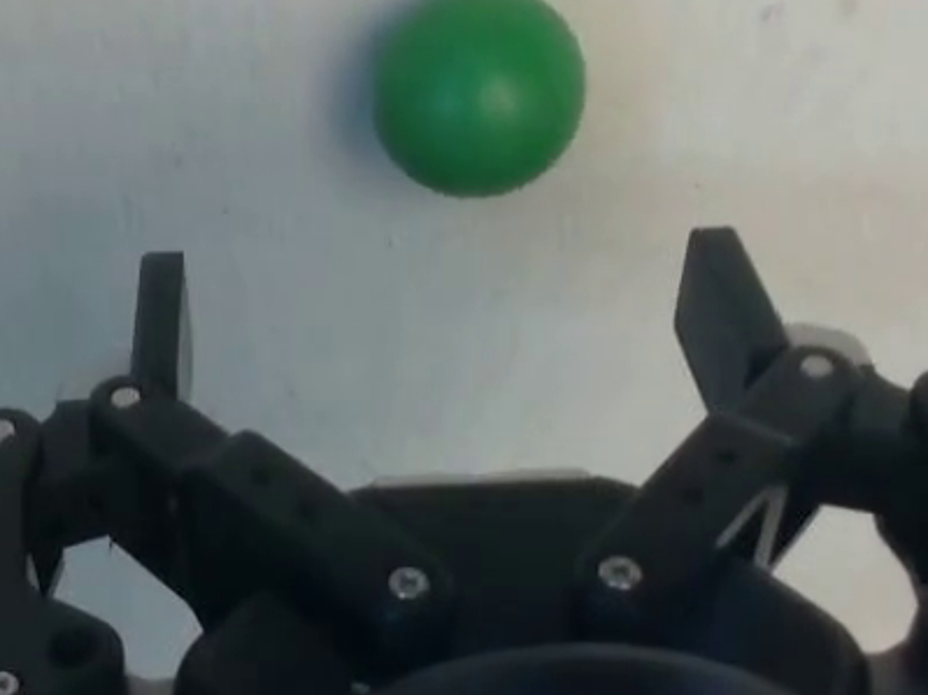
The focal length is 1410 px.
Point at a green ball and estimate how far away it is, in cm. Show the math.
Location: (482, 84)
Edge pixels: (370, 88), (584, 88)
Apparent size = 584 - 370 = 214 px
Actual size ≈ 4.3 cm
Distance from the camera = focal length * actual size / apparent size = 1410 * 4.3 / 214 = 28.3 cm
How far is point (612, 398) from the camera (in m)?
0.376
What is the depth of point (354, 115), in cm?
32.4
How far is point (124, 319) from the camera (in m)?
0.367
